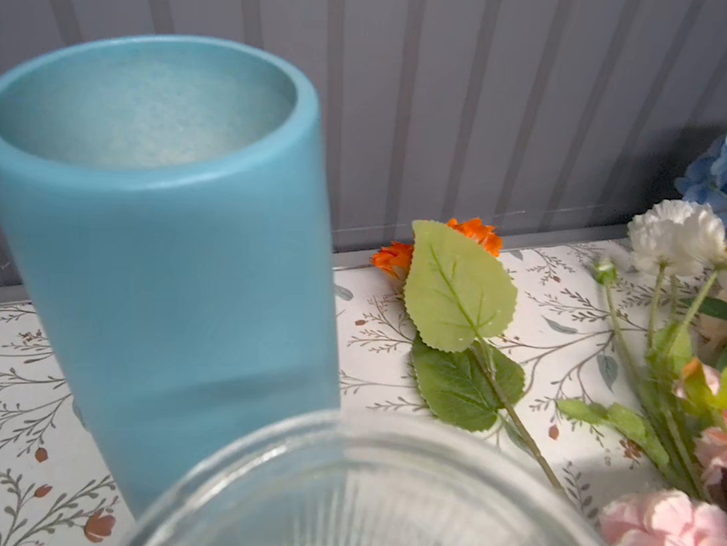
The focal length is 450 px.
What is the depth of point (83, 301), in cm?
9.3
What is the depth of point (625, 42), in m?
0.358
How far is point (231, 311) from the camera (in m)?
0.098
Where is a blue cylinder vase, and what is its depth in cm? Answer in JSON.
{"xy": [148, 149], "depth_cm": 12.9}
